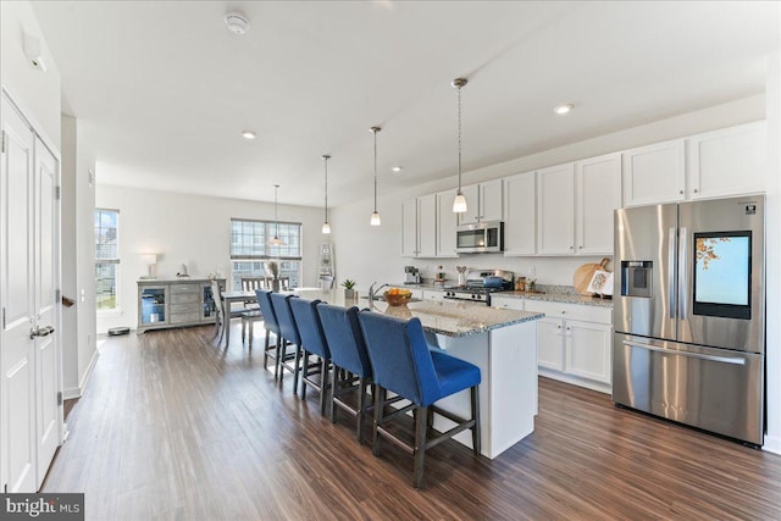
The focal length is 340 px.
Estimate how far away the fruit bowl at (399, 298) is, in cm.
295.9
